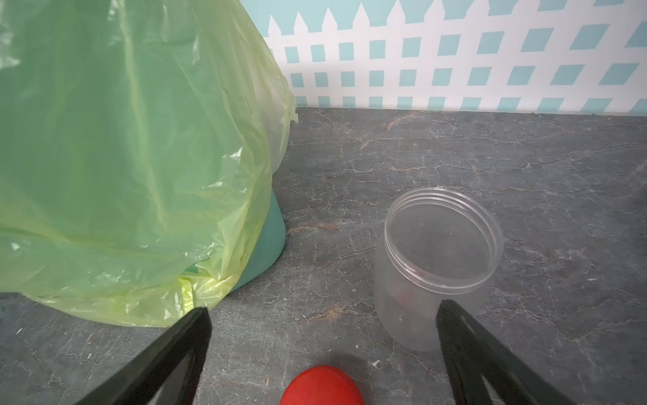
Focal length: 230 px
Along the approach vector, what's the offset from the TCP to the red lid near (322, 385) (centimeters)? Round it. 3cm
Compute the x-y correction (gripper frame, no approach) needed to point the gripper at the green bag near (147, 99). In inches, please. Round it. left by 3in, up by 3in
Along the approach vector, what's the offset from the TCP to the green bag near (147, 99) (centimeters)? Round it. 5cm
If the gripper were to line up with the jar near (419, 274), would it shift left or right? right
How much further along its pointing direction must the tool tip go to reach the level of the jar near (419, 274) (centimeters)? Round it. 3cm
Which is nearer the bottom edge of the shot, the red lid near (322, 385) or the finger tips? the red lid near (322, 385)
